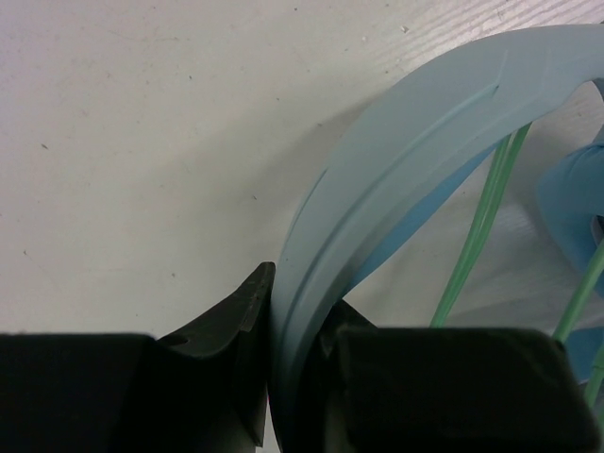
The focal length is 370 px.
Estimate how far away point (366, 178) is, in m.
0.078
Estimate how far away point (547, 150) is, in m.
0.192
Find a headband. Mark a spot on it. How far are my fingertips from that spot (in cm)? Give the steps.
Where the fingertips would meet: at (290, 272), depth ≈ 14.9 cm
Headband: at (397, 161), depth ≈ 7.5 cm
Ahead = object depth - fingertip depth = 7.5 - 14.9 = -7.4 cm
Right of the fingertips ≈ 2.5 cm
Down from the fingertips ≈ -3.1 cm
Distance = √(ahead² + right² + down²) = √((-7.4)² + 2.5² + (-3.1)²) = 8.4 cm
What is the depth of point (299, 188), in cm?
22.4
